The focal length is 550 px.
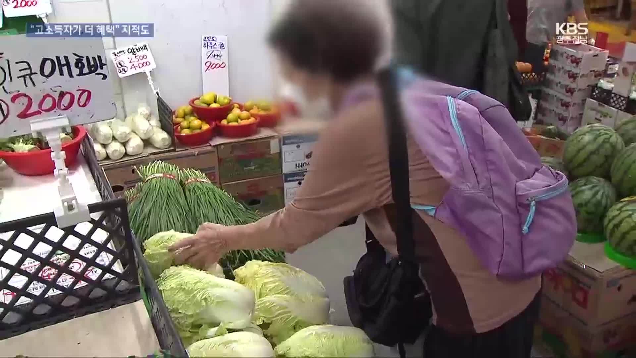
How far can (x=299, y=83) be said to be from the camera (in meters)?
0.43

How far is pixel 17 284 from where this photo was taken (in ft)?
2.99

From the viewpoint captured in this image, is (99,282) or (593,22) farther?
(593,22)

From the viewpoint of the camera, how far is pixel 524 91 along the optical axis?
140 cm

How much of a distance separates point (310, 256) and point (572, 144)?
0.99 meters

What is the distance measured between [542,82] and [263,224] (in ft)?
7.78

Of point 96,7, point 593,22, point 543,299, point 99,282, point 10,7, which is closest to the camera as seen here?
point 99,282

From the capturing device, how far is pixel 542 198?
3.00 ft

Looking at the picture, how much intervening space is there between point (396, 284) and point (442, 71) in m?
0.48

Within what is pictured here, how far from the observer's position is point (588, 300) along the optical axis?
1648 millimetres

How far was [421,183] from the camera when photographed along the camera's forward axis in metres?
0.83

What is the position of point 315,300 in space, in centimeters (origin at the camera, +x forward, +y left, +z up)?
(95, 0, -21)

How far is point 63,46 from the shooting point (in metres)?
0.75

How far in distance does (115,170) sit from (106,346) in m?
1.80

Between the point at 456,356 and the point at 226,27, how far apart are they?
734mm

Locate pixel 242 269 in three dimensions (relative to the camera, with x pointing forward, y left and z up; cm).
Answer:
(105, 14, -17)

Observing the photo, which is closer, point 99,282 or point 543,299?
point 99,282

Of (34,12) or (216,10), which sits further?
(34,12)

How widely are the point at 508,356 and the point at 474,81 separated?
0.57 m

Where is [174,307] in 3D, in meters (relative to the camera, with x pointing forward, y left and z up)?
(0.89, 0.23, -0.21)

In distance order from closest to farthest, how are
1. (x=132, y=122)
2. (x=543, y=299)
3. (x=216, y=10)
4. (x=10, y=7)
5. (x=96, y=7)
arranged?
(x=216, y=10) < (x=96, y=7) < (x=10, y=7) < (x=543, y=299) < (x=132, y=122)

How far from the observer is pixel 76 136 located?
4.55 feet

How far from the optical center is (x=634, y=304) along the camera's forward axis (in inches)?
67.2
